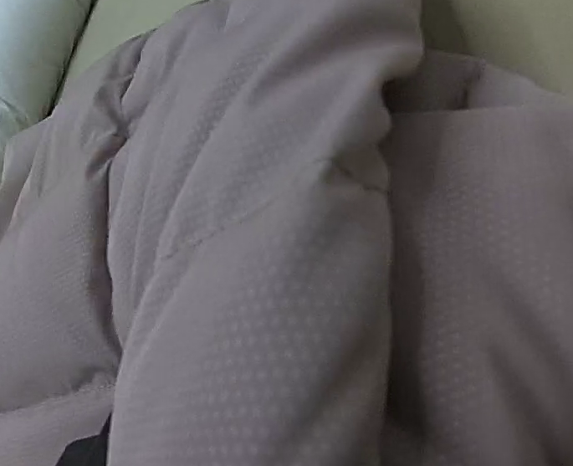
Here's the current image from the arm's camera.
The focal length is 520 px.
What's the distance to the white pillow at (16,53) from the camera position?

The white pillow at (16,53) appears at a camera distance of 32.6 in.

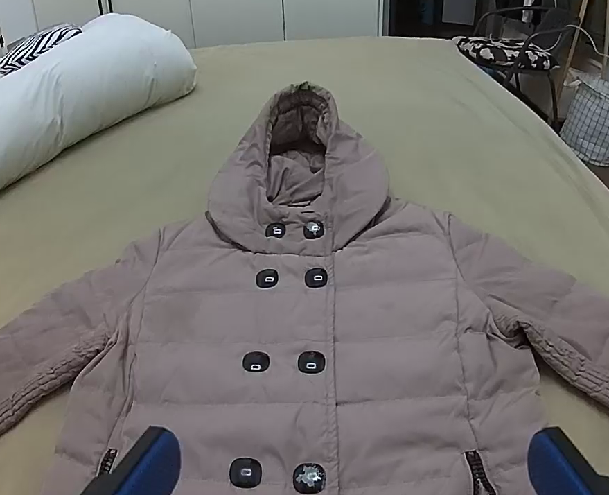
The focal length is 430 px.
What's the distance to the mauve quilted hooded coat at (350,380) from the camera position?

The mauve quilted hooded coat at (350,380) appears at a camera distance of 13.6 in.

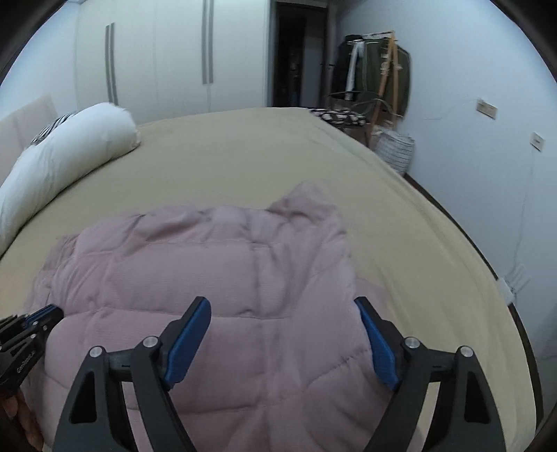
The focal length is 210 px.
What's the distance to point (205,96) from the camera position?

Point (205,96) appears at a camera distance of 61.8 in.

